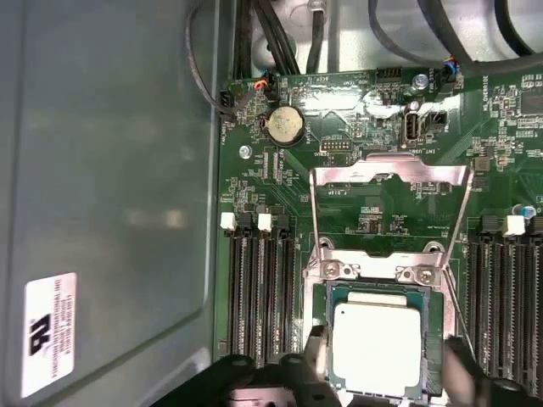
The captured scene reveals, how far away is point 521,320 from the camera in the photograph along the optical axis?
0.157 m

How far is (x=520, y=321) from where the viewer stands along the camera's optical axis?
15.7 centimetres

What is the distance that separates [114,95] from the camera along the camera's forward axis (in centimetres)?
11.5

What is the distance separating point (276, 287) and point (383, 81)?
4.90 inches

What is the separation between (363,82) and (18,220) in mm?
165

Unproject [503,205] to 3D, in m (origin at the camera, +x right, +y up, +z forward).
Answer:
(0.114, 0.002, 0.162)

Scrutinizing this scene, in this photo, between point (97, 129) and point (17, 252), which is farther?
point (97, 129)

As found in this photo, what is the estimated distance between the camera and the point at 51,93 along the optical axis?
9.1cm

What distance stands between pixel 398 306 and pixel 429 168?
71 mm

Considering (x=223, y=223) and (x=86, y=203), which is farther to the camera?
(x=223, y=223)

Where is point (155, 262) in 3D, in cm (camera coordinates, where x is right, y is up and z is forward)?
(-4.9, -2.2, 14.3)

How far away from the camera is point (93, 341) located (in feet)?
0.356

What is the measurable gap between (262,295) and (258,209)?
48mm

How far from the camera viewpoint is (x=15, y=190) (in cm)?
8.2

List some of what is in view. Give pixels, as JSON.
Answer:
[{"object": "cpu cover", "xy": [390, 167]}]

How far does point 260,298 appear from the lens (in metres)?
0.188

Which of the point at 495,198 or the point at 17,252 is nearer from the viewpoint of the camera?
the point at 17,252

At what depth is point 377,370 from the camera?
6.60 inches
